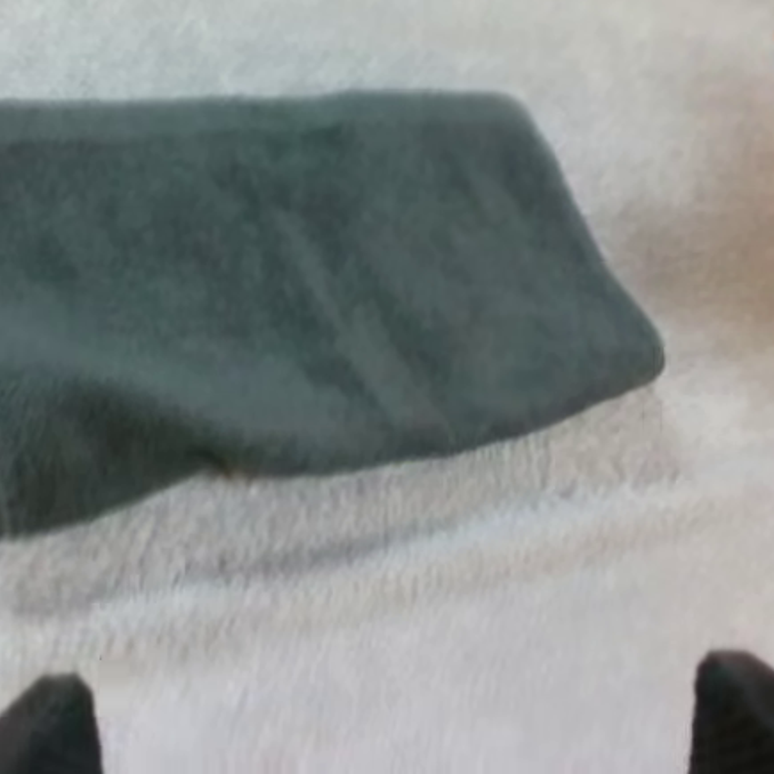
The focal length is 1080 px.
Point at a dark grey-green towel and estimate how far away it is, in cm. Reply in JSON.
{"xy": [152, 294], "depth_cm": 32.7}
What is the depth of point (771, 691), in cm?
8.7
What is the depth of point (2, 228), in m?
0.308
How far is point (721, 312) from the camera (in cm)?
47.9
